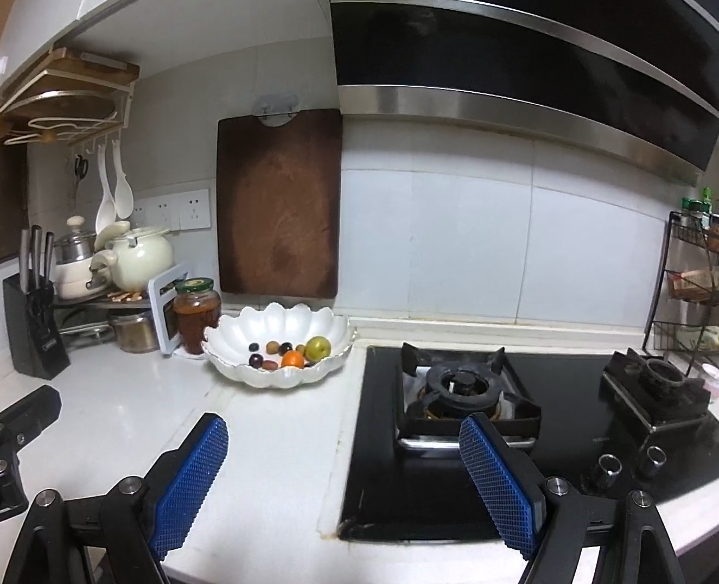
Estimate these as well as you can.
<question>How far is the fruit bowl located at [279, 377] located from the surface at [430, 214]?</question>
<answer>43.0 cm</answer>
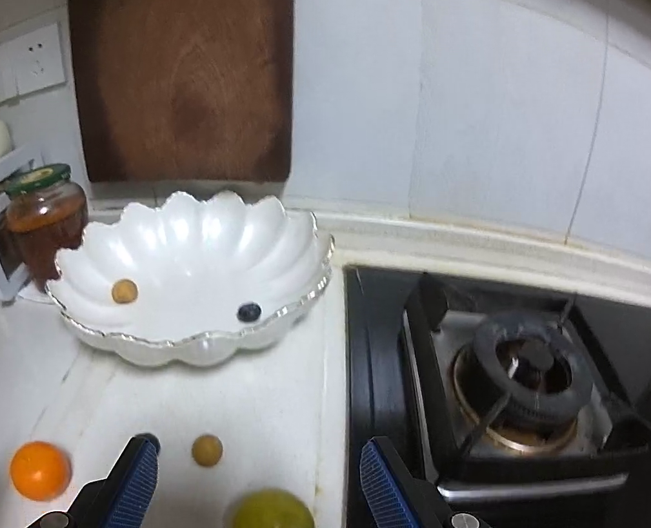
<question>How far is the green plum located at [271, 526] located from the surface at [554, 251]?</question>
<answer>52.6 cm</answer>
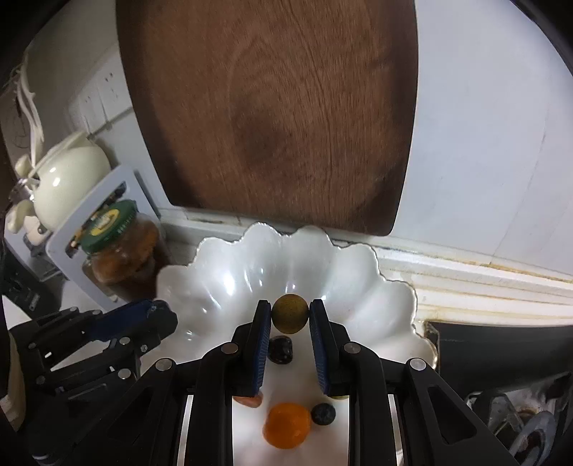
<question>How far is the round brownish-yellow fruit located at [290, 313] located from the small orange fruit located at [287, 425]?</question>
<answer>10.0 cm</answer>
